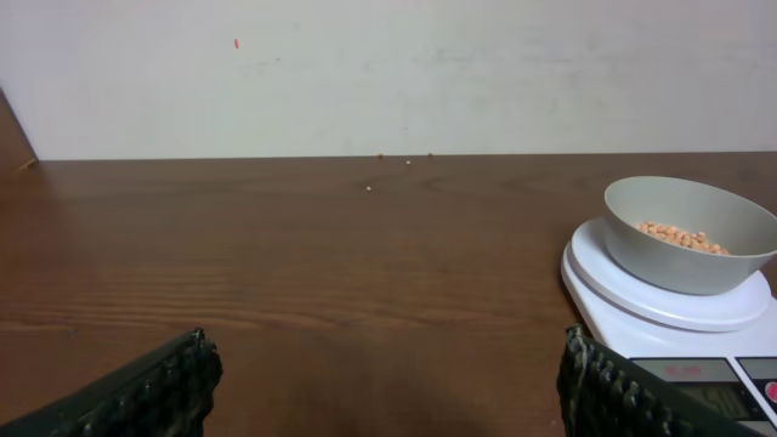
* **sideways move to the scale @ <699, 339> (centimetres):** right: 21.4
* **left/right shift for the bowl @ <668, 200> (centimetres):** right: 24.7
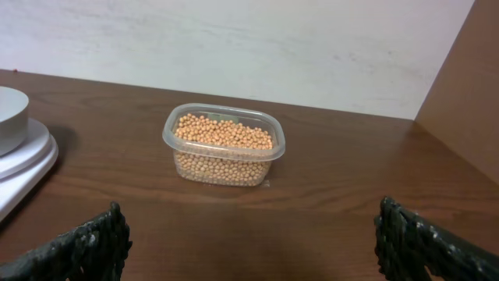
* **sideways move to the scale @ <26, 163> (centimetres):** left: 24.8
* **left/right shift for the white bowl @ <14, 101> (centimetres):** left: 28.3
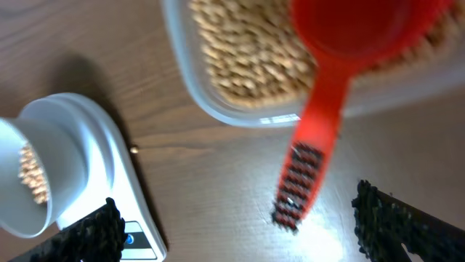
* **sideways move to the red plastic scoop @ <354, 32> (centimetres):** right: 6.5
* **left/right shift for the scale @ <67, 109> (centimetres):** left: 16.7
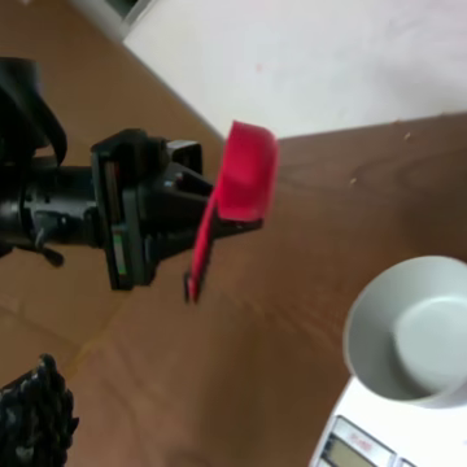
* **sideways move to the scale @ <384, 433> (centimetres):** right: 10.1
